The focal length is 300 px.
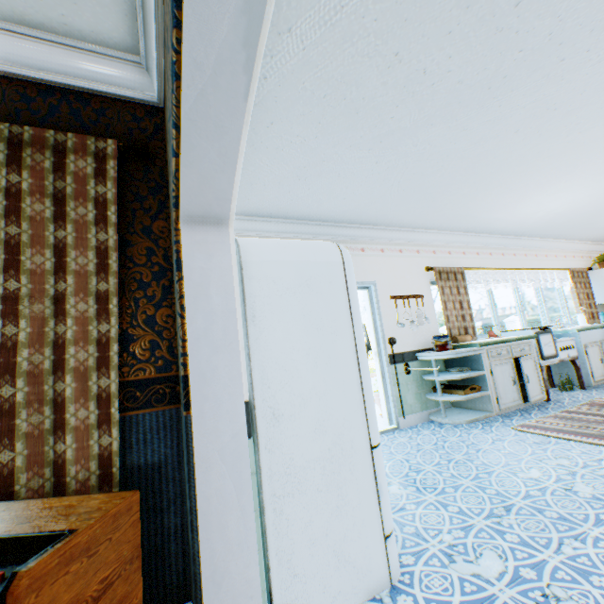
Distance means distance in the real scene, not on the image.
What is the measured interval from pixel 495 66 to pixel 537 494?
129 inches

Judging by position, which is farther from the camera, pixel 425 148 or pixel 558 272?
pixel 558 272

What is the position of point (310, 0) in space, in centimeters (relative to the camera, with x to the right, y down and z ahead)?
(4, -165, 166)

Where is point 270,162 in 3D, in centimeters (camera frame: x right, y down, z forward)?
(-32, -139, 301)

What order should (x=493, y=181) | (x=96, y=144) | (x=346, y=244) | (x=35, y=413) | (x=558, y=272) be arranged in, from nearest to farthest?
(x=35, y=413)
(x=96, y=144)
(x=493, y=181)
(x=346, y=244)
(x=558, y=272)

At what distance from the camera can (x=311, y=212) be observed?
4.22 meters

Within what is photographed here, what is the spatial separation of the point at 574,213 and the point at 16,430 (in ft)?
25.9

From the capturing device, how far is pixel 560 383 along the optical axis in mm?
6023

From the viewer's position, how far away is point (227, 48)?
101cm

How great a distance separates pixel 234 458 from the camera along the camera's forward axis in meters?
1.38

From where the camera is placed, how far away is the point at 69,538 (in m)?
0.84

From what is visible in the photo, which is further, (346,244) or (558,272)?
(558,272)

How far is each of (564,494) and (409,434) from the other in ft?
6.59

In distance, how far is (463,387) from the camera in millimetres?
4734

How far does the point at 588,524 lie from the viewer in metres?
1.96

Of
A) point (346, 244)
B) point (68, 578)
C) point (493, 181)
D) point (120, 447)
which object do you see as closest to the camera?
point (68, 578)

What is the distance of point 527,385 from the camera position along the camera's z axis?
4672mm

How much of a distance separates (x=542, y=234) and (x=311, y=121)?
6640 millimetres

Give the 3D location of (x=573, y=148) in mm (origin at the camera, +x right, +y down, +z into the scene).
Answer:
(3078, -1740, 3426)

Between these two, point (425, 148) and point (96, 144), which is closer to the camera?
point (96, 144)

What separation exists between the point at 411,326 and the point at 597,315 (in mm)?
5835

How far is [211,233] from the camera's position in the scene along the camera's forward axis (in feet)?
5.08

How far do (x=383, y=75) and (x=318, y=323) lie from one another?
6.13 feet
